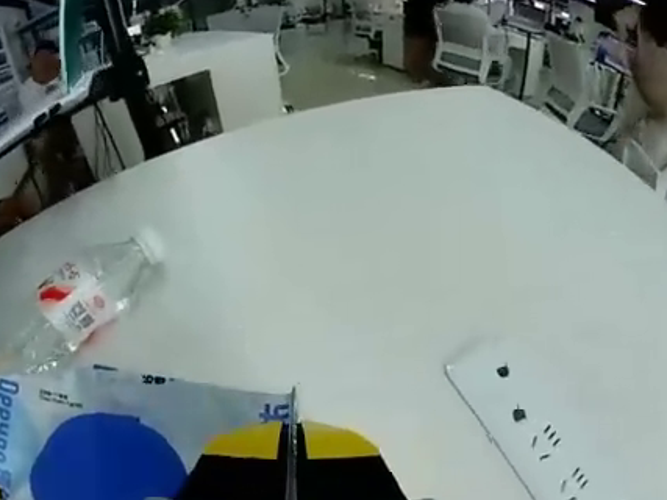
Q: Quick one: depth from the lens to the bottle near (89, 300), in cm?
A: About 19.3 centimeters
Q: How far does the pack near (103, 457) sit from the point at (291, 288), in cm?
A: About 17.7 centimeters
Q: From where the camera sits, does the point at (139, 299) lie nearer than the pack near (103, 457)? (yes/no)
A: No
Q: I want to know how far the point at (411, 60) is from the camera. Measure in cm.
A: About 300.5 centimeters
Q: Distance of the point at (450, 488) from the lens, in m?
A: About 0.143 meters
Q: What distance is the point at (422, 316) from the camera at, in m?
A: About 0.230 meters
